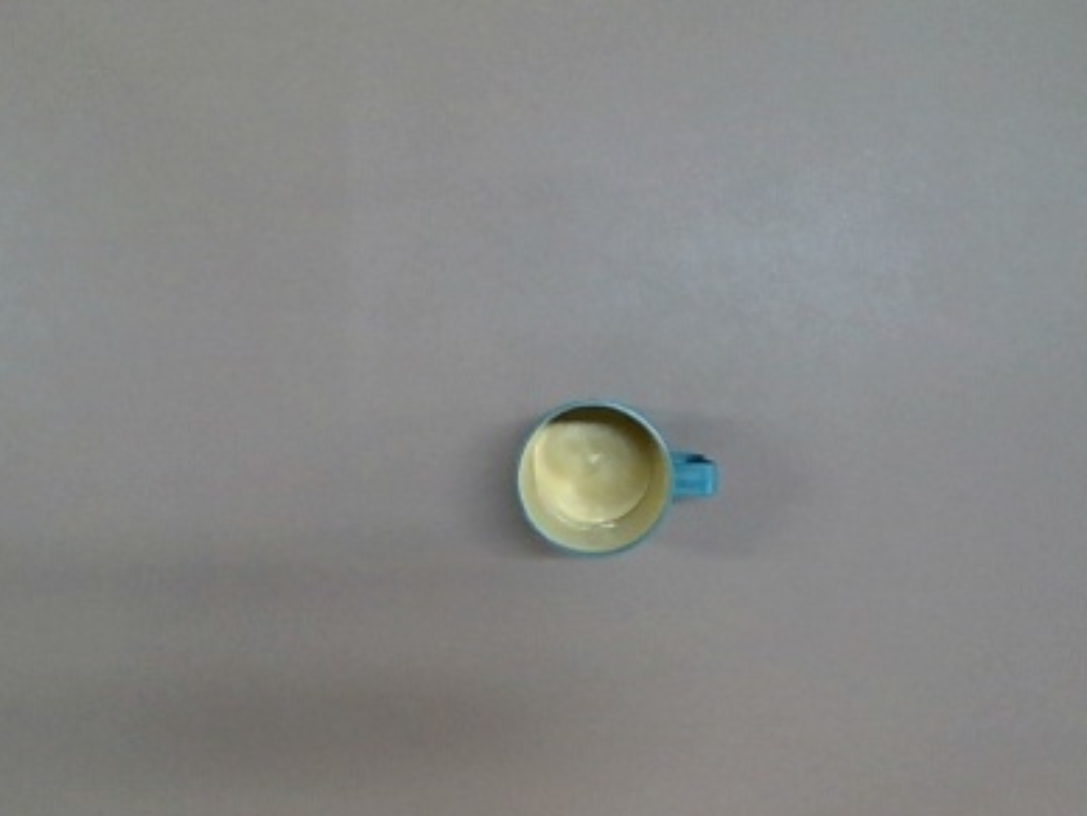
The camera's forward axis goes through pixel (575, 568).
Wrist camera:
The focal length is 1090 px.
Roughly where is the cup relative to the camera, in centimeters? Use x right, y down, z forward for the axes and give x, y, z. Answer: (1.7, -5.3, 64.7)
